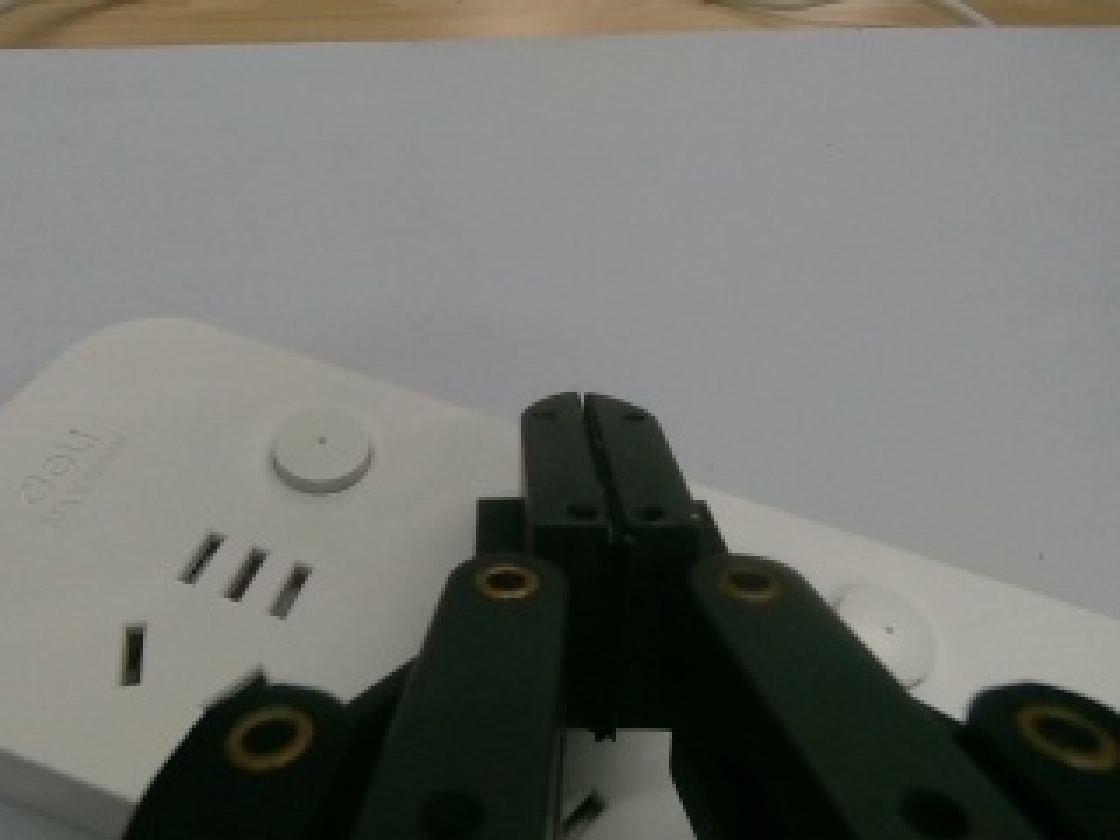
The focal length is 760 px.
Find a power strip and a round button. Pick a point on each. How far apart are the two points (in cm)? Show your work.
Power strip: pixel (82, 526), depth ≈ 10.0 cm
Round button: pixel (327, 453), depth ≈ 11.0 cm
Gap in the image plane ≈ 3.1 cm
Depth gap = 11.0 - 10.0 = 1.0 cm
Straight-line distance = sqrt(gap in the image plane^2 + depth gap^2) = sqrt(3.1^2 + 1.0^2) = 3.3 cm
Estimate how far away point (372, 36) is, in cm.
30.8
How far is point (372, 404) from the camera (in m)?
0.12
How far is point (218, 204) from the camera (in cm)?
19.7
